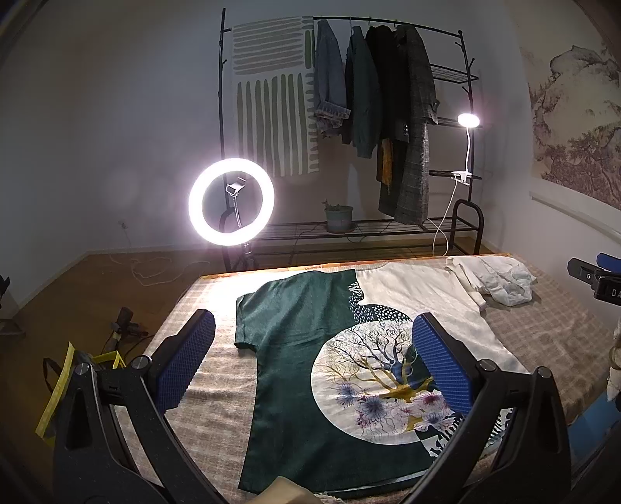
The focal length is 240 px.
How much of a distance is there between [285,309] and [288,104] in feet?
3.120

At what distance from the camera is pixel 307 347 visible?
402 millimetres

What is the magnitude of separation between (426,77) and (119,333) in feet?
5.513

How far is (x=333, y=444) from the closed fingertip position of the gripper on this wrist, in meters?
0.249

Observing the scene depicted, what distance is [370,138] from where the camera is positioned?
0.863 m

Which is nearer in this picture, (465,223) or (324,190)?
(465,223)

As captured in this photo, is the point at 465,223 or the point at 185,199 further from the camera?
the point at 185,199

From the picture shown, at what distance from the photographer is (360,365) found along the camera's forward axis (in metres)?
0.356

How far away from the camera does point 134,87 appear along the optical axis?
1189 mm

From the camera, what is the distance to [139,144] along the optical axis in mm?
1370

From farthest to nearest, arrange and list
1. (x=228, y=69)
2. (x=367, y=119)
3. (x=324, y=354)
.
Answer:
(x=228, y=69)
(x=367, y=119)
(x=324, y=354)

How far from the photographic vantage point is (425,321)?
3.80 inches

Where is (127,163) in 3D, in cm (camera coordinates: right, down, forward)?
(-147.3, -64.9, 141.6)

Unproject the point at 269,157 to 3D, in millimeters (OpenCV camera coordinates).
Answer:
(-204, -421, 1098)

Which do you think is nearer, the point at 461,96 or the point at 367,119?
the point at 367,119

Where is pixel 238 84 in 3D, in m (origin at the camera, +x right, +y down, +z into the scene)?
(-0.360, -0.798, 0.954)

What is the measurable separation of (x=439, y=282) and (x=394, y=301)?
0.161m

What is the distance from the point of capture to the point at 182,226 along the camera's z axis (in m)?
1.620

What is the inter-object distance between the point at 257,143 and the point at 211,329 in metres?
1.128

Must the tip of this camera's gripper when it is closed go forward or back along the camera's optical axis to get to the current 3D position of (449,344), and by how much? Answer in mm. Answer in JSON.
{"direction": "back", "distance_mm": 54}

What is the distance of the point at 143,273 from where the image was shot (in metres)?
1.328

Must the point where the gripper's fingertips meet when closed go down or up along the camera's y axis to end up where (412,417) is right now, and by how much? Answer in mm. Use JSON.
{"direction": "down", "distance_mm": 209}

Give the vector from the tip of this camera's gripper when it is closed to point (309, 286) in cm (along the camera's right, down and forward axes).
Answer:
(-0.5, 7.1, 45.9)

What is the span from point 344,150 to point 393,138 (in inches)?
25.46

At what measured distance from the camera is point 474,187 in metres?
1.478

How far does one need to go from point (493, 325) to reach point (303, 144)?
1048mm

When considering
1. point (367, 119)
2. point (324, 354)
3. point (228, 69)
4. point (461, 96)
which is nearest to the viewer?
point (324, 354)
